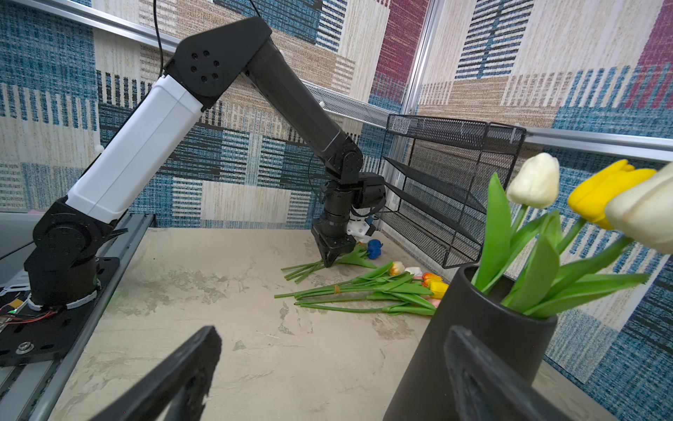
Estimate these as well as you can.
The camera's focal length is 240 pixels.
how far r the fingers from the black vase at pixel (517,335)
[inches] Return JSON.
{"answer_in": 6.1}

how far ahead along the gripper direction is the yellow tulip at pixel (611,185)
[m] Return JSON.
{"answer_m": 0.089}

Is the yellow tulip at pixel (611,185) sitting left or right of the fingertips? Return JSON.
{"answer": "right"}

